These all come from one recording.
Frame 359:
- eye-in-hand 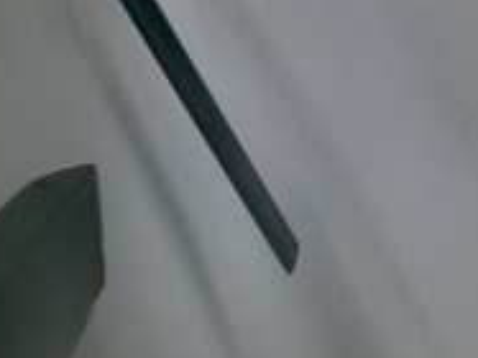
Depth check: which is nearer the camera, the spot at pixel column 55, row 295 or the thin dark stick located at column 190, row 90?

spot at pixel column 55, row 295

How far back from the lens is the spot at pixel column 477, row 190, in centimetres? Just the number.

17.9

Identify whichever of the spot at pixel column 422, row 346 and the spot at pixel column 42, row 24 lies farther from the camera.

spot at pixel column 42, row 24

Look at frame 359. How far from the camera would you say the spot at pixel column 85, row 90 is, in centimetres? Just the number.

18.8

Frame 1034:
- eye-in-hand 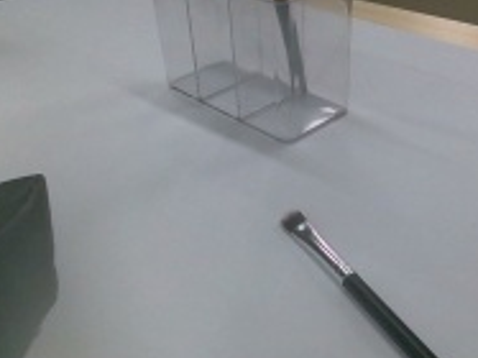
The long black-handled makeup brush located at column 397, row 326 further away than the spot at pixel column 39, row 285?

yep

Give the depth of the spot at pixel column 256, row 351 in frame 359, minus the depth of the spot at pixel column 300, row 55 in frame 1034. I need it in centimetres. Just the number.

-13.6

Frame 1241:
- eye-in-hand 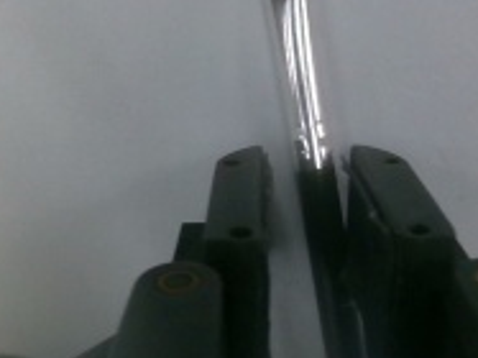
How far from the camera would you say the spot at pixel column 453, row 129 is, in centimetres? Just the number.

10.7

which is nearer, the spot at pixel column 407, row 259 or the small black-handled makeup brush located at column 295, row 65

spot at pixel column 407, row 259

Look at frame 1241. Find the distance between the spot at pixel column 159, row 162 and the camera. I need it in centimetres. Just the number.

11.1

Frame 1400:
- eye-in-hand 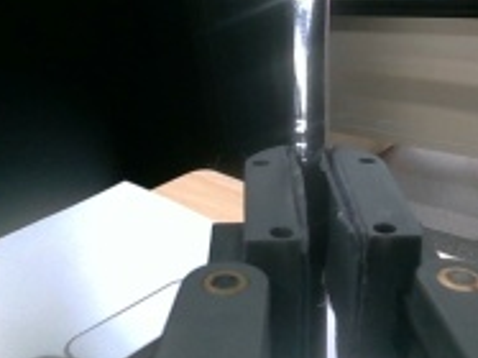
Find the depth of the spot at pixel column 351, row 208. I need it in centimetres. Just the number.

8.3

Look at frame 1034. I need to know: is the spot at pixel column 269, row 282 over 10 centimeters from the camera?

yep

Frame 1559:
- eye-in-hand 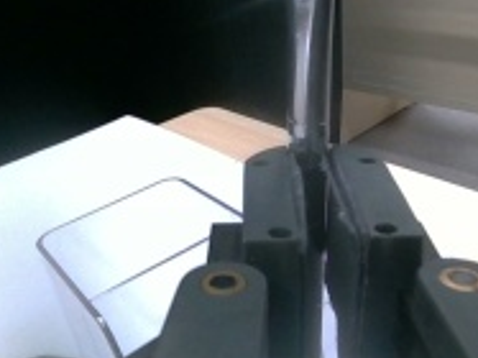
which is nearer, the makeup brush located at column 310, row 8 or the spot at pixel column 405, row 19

makeup brush located at column 310, row 8

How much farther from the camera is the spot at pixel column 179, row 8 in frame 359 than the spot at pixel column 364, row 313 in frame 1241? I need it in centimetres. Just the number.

11.4

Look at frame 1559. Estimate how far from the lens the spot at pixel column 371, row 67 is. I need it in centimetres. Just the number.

164.8

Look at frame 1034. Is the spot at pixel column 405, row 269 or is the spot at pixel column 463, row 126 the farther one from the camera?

spot at pixel column 463, row 126

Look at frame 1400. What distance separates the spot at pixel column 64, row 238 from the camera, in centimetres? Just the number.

52.7

